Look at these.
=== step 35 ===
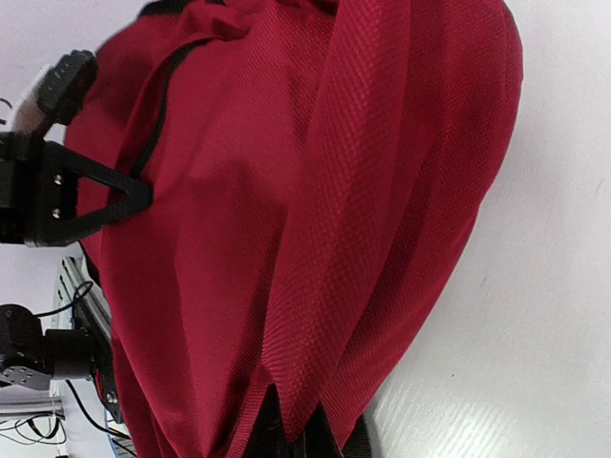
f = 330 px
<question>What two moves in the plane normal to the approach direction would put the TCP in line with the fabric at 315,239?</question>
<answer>Roughly 2 mm right and 51 mm up.</answer>
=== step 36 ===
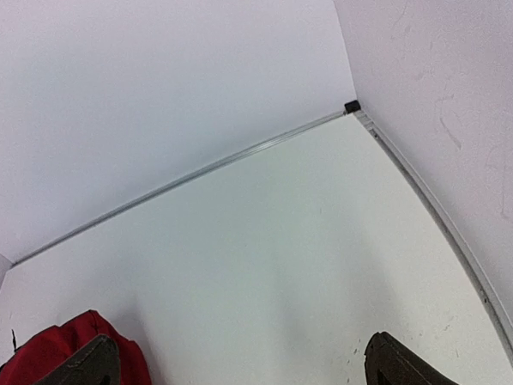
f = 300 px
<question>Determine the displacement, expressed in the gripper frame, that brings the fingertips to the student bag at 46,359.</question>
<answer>The student bag at 46,359 is 222 mm left, 175 mm down and 82 mm forward.</answer>
